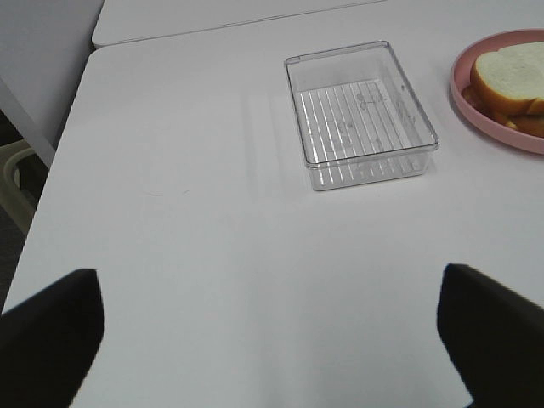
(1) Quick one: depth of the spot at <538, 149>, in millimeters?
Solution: 432 mm
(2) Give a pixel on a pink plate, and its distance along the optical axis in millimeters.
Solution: <460, 78>, 519 mm
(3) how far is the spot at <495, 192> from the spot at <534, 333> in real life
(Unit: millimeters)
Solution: 383 mm
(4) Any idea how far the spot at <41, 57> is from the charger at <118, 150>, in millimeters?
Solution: I'd need a view that shows the charger, and this one doesn't.
